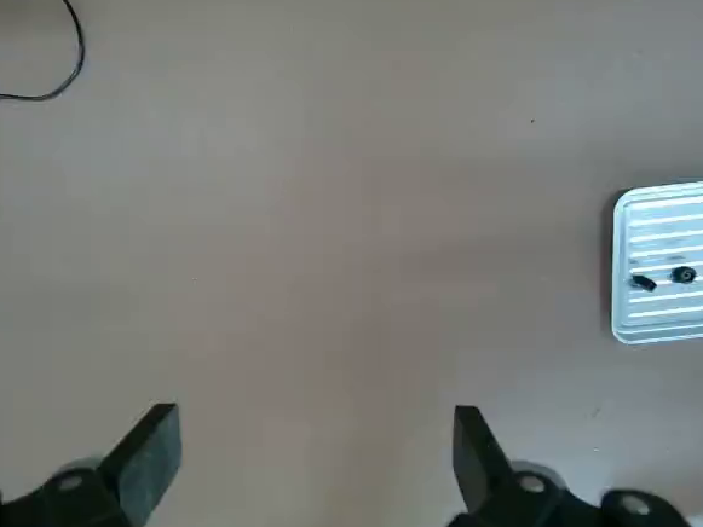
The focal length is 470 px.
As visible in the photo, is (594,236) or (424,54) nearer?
(424,54)

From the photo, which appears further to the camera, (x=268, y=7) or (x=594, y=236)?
(x=594, y=236)

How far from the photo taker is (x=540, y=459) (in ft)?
2.134

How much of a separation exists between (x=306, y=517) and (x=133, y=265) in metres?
0.428

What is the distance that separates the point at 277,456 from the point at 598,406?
441 mm

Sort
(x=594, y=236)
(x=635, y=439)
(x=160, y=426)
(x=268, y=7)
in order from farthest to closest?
(x=635, y=439) → (x=594, y=236) → (x=268, y=7) → (x=160, y=426)

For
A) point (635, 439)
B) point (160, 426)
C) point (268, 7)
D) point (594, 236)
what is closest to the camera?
point (160, 426)

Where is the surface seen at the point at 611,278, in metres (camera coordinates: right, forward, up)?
(0.322, 0.583, -0.019)

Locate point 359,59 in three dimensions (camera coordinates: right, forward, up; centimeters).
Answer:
(0.9, 53.3, 23.3)

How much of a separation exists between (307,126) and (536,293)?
1.152 feet

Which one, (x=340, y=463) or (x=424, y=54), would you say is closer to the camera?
(x=424, y=54)

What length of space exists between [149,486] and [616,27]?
62.8 centimetres

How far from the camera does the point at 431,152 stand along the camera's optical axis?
0.557 m

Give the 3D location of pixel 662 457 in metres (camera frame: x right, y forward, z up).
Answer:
(0.430, 0.652, -0.269)

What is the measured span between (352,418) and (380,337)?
0.122 m

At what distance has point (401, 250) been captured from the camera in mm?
583

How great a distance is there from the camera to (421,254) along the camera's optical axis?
584mm

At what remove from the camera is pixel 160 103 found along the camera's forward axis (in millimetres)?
540

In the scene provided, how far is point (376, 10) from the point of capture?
521 millimetres

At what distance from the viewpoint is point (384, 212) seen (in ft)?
1.876

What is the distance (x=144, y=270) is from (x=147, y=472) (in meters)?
0.515

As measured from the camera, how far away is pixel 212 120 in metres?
0.545

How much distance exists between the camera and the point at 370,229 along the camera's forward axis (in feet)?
1.891
